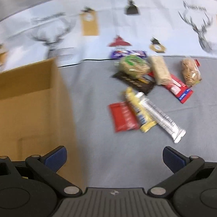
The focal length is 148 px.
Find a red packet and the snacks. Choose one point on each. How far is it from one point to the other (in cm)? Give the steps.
Red packet: at (124, 116), depth ≈ 35.8 cm
Snacks: at (145, 90), depth ≈ 38.7 cm
Gap in the image plane ≈ 9.1 cm
Depth gap = 38.7 - 35.8 = 2.9 cm
Distance = √(gap in the image plane² + depth gap²) = √(9.1² + 2.9²) = 9.6 cm
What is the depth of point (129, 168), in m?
0.31
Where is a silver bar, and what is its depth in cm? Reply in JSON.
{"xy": [161, 118], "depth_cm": 35.0}
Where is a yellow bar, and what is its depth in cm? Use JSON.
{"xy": [139, 110], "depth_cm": 34.4}
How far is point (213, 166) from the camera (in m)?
0.08
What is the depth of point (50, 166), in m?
0.10
